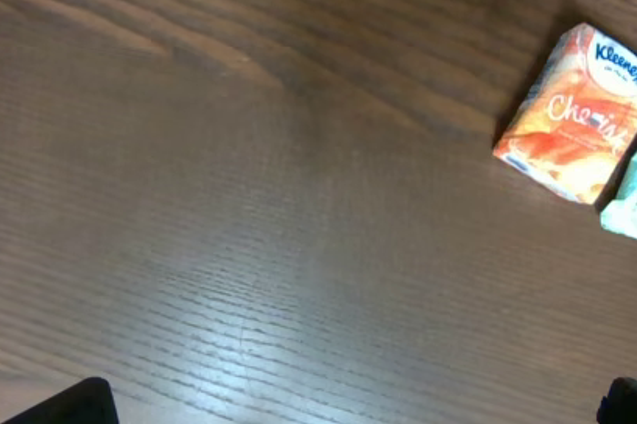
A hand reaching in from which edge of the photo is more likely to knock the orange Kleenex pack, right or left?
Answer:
Right.
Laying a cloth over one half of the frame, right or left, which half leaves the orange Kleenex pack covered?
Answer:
Right.
